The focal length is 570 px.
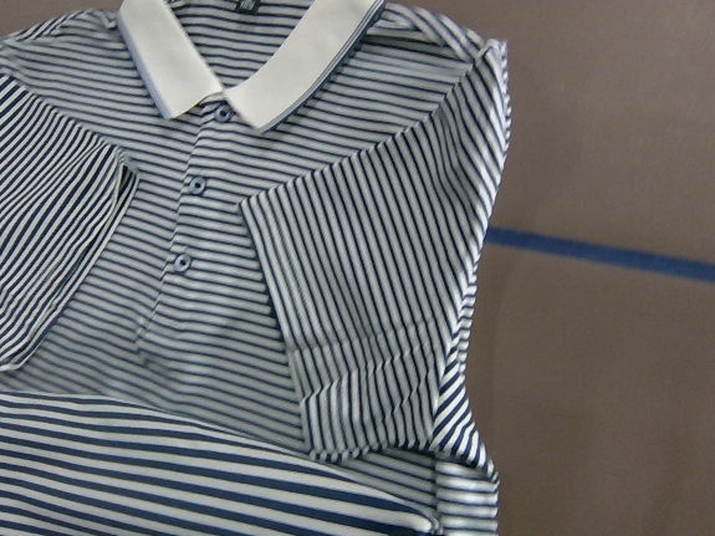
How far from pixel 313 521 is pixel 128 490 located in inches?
3.02

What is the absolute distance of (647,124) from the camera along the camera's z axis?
0.313 metres

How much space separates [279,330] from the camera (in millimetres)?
338

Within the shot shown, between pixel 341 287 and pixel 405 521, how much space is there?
160 millimetres

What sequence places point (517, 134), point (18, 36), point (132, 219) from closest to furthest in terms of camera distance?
point (517, 134), point (132, 219), point (18, 36)

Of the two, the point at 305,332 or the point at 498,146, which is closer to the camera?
the point at 498,146

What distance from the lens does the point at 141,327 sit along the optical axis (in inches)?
14.32

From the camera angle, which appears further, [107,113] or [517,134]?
[107,113]

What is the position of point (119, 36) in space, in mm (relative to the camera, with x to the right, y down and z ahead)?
(-171, -167, 414)

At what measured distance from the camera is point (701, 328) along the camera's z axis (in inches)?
11.53

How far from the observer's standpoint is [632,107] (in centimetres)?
31.7

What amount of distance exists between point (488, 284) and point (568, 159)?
84 mm

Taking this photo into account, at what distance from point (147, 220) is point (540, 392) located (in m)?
0.266

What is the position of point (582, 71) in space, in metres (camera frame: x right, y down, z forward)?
(0.129, -0.113, 0.326)

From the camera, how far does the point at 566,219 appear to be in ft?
1.042

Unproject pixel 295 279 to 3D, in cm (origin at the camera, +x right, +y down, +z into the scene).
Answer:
(-3.7, 0.7, 33.9)

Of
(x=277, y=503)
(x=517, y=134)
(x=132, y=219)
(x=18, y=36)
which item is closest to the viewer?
(x=277, y=503)

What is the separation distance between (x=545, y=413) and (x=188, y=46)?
32.5 centimetres

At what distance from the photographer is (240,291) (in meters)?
0.352

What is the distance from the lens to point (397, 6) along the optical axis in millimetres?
356

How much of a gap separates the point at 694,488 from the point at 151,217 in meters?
0.349

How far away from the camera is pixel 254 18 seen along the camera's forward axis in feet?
1.256
